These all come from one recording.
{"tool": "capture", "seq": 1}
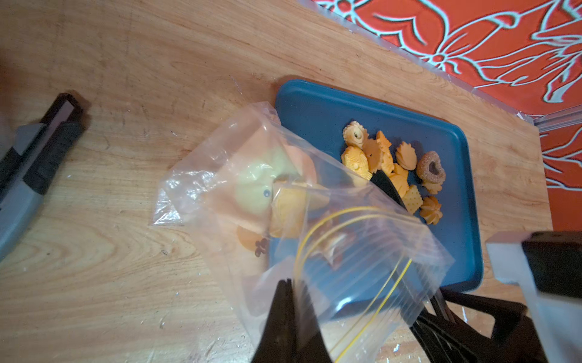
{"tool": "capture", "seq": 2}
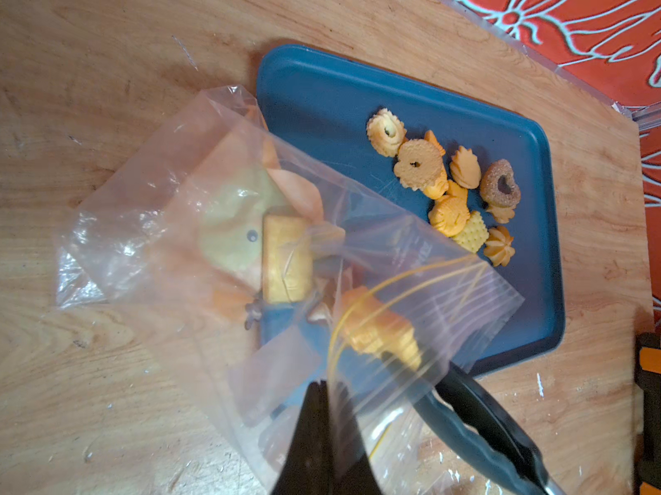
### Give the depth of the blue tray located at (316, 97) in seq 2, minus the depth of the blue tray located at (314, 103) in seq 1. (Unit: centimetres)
-5.0 cm.

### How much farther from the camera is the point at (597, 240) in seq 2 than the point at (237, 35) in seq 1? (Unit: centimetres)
18.7 cm.

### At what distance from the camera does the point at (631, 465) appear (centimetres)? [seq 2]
43.5 cm.

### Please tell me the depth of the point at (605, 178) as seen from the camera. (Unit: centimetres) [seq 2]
46.7 cm.

